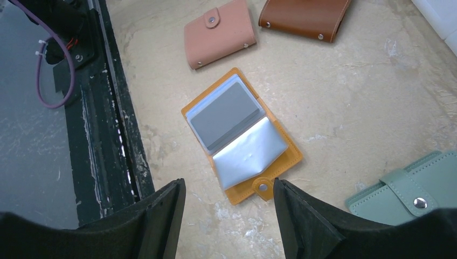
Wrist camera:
Which way would you flick the green wallet at column 409, row 189, right or left from the camera's view, to widen its gap to the grey credit card at column 226, row 116?
=> Right.
A tray lid slides in from the camera's right side. Which is hidden first: the green wallet at column 409, row 189 or the grey credit card at column 226, row 116?
=> The green wallet.
